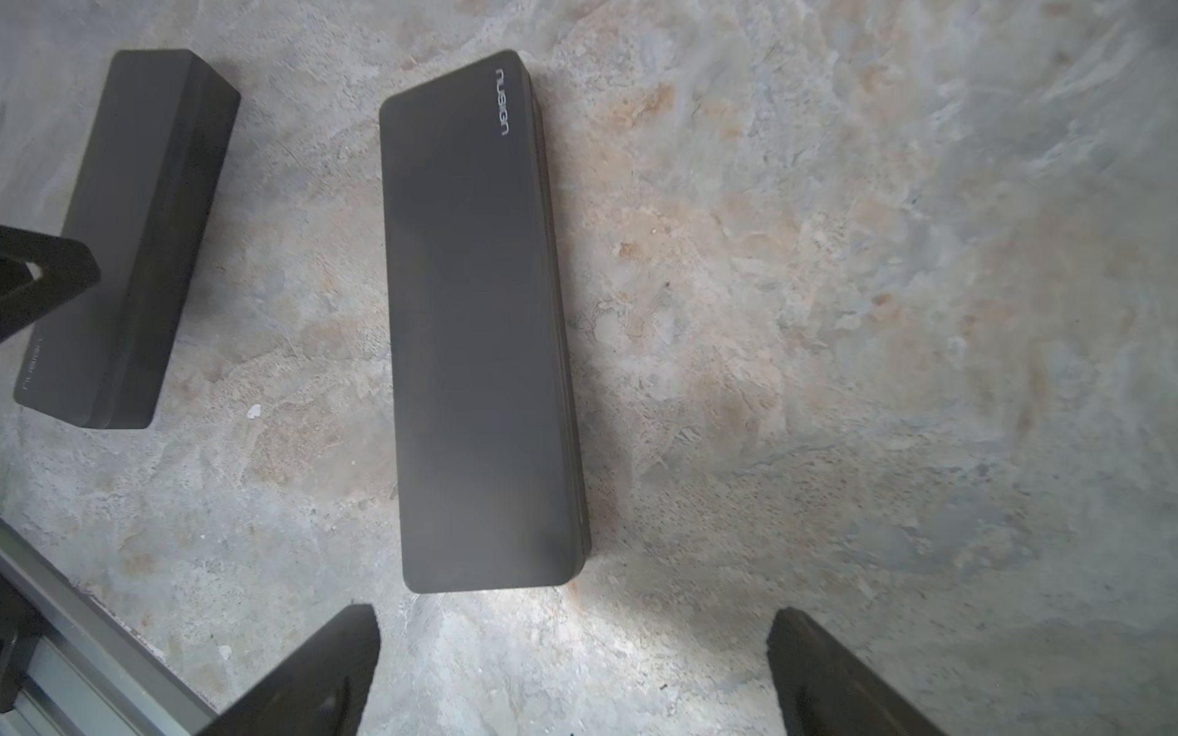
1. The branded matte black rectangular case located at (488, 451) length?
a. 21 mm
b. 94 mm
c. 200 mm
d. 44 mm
c
